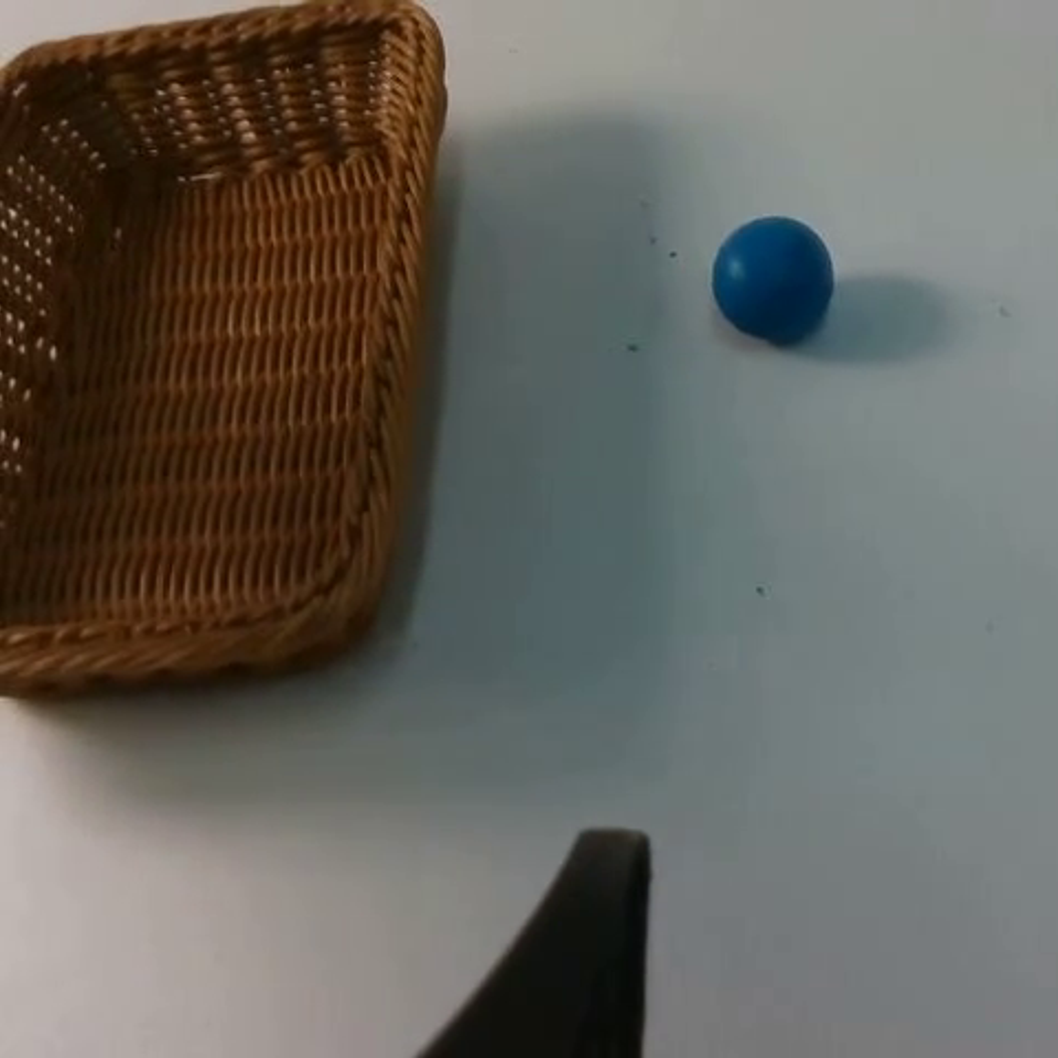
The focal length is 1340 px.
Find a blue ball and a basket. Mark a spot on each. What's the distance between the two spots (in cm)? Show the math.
Blue ball: at (774, 276), depth ≈ 46.0 cm
Basket: at (214, 181), depth ≈ 57.0 cm
Difference in the image plane ≈ 23.8 cm
Depth difference = 57.0 - 46.0 = 11.0 cm
Straight-line distance = sqrt(difference in the image plane^2 + depth difference^2) = sqrt(23.8^2 + 11.0^2) = 26.2 cm
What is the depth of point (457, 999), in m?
0.38
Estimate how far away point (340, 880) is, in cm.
40.6
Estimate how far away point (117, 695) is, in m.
0.45
